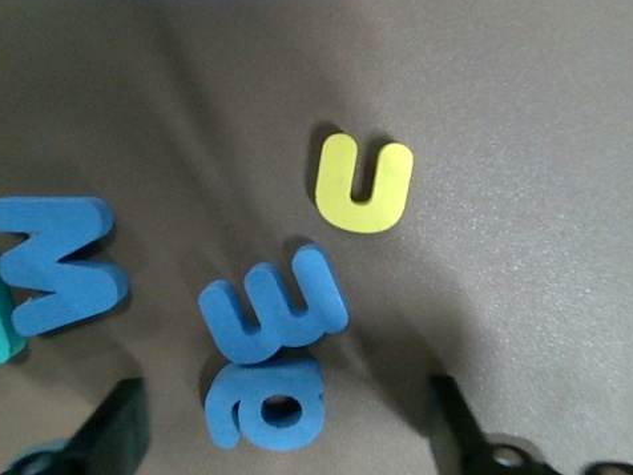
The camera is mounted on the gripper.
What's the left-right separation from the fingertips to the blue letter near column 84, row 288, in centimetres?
5.4 centimetres left
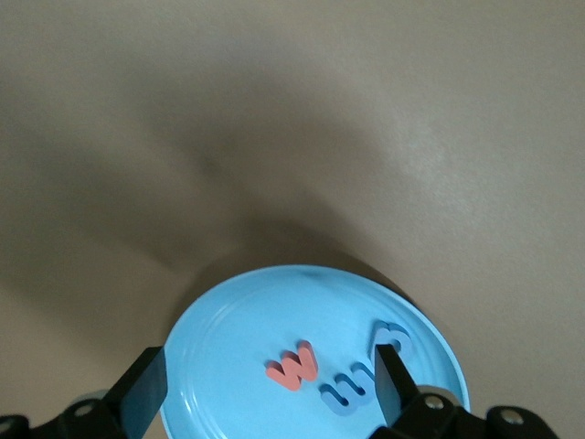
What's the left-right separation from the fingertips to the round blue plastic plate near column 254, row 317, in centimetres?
1.5 centimetres left
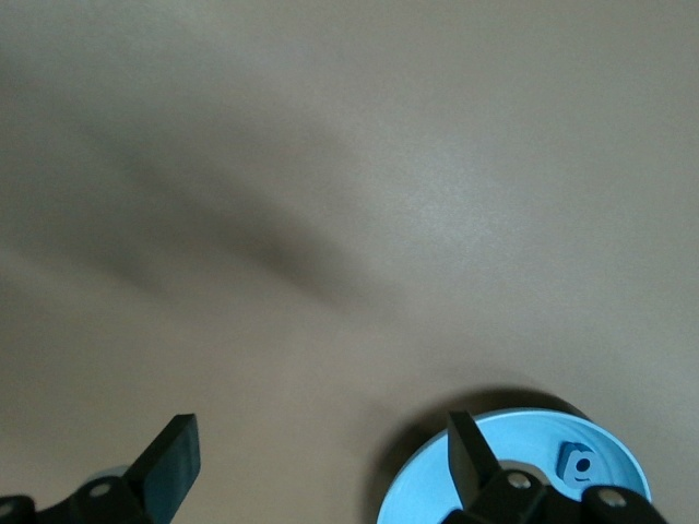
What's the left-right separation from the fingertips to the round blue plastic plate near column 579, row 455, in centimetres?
17.3 centimetres right
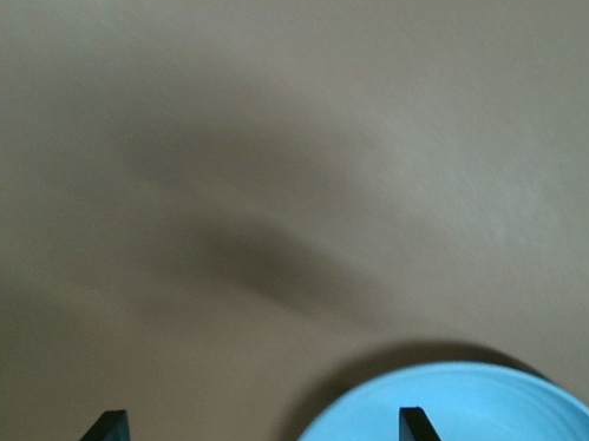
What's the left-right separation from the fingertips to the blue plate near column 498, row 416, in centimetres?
12.6 centimetres right
